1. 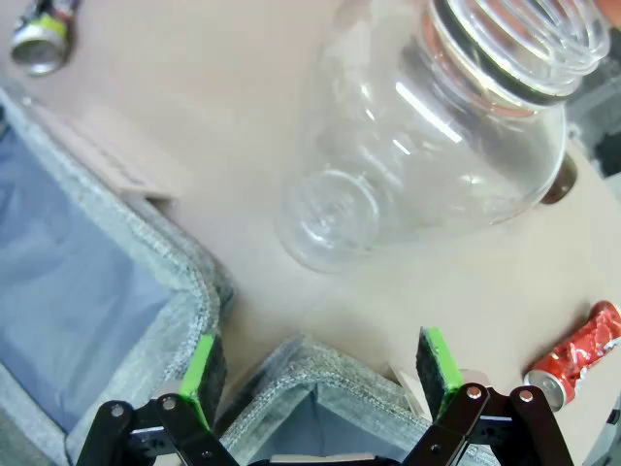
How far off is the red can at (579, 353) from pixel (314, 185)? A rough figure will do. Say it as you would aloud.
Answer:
Twenty-eight centimetres
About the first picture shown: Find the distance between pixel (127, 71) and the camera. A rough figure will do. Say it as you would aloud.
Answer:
Twenty-six centimetres
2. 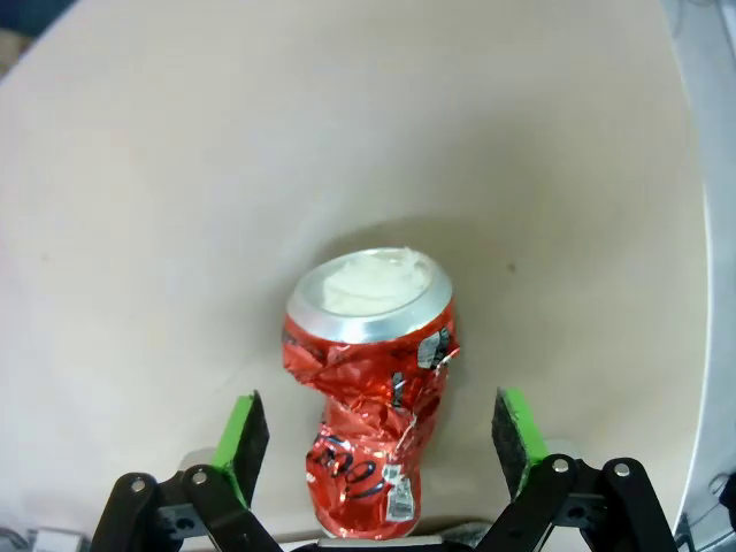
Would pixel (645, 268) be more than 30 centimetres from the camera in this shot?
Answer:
No
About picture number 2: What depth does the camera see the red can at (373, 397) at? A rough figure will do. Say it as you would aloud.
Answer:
Thirteen centimetres
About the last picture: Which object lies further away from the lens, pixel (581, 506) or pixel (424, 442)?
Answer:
Pixel (424, 442)
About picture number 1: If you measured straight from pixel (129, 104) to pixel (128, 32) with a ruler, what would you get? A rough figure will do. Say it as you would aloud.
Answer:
Nine centimetres
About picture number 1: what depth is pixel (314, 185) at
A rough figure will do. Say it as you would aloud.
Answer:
Twenty-seven centimetres
